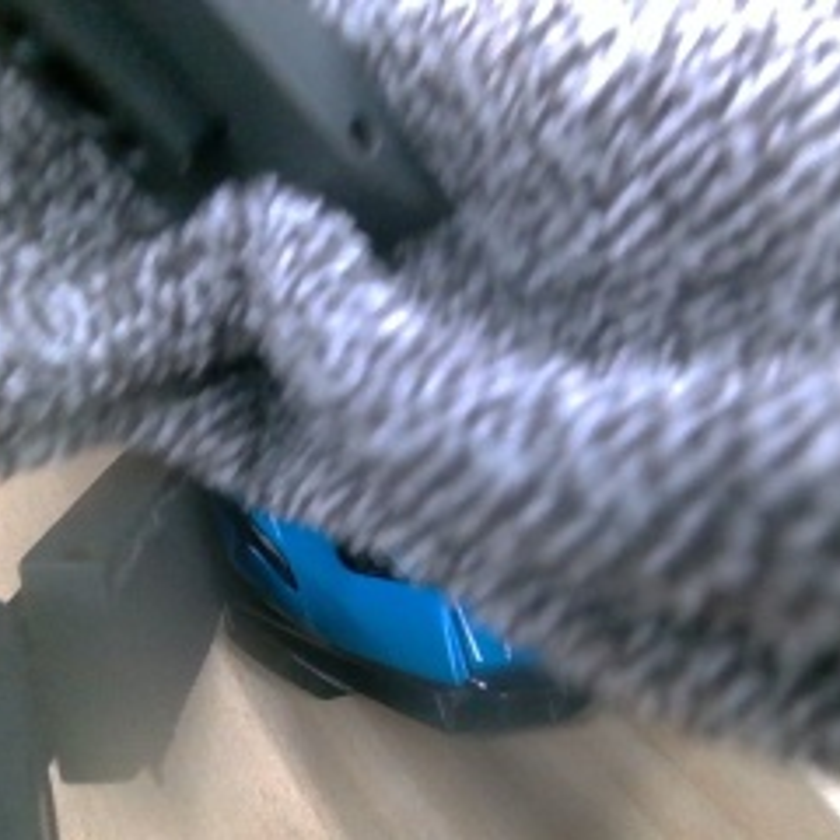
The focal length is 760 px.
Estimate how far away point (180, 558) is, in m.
0.082
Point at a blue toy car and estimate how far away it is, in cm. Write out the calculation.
Location: (348, 628)
Edges: (236, 579), (561, 716)
Span in the image = √((561 - 236)² + (716 - 579)²) = 353 px
True span ≈ 4.1 cm
Distance = focal length · true span / span in the image = 760 · 4.1 / 353 = 8.8 cm
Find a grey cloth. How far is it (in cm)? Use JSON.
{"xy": [834, 229], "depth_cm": 4.8}
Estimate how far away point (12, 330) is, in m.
0.061
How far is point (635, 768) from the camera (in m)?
0.092
